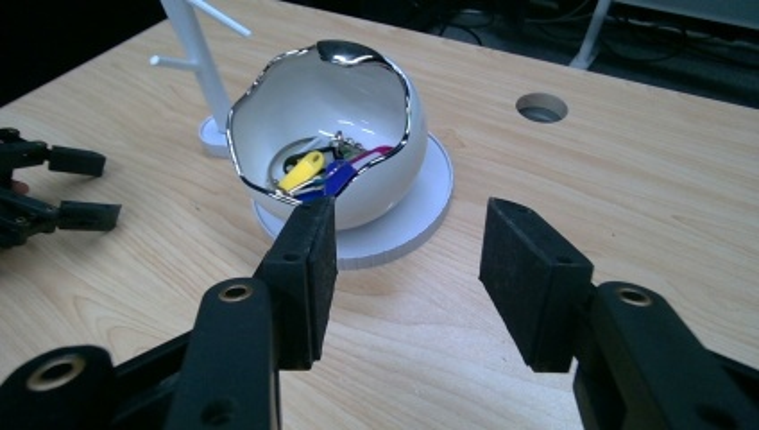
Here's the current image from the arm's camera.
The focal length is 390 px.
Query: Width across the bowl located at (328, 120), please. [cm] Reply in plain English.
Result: I'd say 12.9 centimeters.
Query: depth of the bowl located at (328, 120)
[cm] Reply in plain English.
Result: Maybe 32.2 centimeters.
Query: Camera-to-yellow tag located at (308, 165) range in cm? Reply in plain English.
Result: 29.2 centimeters or so.
